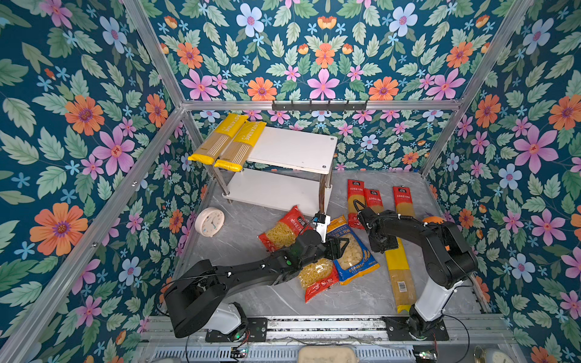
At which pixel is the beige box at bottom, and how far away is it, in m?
(306, 354), 0.674 m
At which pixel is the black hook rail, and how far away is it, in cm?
(292, 106), 94.2 cm
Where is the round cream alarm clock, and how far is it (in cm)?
(209, 221), 93.7 cm
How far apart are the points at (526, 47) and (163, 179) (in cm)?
133.0
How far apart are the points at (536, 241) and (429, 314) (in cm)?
40.5
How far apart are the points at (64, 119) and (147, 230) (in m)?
0.411
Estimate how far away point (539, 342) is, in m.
0.667
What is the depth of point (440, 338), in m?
0.735
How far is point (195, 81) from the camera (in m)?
0.883
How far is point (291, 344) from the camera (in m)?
0.734
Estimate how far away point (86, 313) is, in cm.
57.4
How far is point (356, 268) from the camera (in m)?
0.862
